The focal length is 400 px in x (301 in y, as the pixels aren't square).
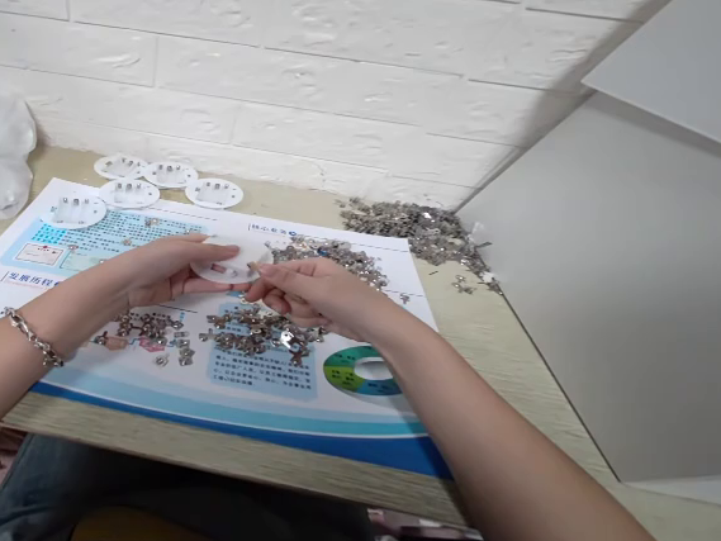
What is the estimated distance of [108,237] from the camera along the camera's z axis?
358 millimetres

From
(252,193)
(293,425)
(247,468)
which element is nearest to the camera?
(247,468)

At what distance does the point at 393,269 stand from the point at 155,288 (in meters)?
0.274

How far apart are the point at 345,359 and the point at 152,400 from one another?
16.4cm

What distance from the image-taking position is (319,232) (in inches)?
19.39

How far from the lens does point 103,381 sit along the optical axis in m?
0.269

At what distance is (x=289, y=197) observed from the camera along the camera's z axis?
0.533 metres

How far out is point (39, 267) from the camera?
299 mm

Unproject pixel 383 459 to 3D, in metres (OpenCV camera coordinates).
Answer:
(0.008, 0.165, 0.339)

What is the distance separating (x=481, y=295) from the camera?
521 millimetres

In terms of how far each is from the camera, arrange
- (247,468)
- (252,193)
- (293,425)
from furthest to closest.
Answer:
(252,193) → (293,425) → (247,468)

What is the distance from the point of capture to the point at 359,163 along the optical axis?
0.530m

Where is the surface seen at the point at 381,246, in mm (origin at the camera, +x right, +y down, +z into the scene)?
(23, -36, 512)

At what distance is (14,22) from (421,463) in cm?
62.1

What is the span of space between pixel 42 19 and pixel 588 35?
1.660ft

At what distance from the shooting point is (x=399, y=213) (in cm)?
58.2

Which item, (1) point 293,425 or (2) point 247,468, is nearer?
(2) point 247,468

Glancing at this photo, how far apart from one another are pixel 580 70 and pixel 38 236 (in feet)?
1.815

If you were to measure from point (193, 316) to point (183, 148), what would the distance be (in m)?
0.300

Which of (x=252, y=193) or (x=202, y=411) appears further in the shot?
(x=252, y=193)

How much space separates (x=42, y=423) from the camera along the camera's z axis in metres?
0.237

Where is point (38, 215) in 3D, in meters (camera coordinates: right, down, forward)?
(-0.313, -0.065, 0.327)
